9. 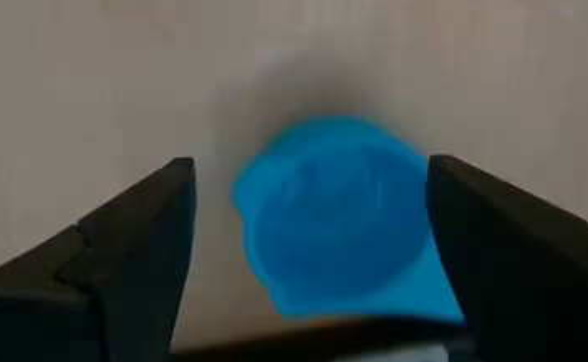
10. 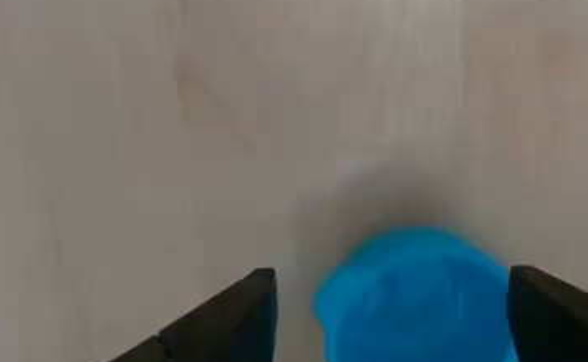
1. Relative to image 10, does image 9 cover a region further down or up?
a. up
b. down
b
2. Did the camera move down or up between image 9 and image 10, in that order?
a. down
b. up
b
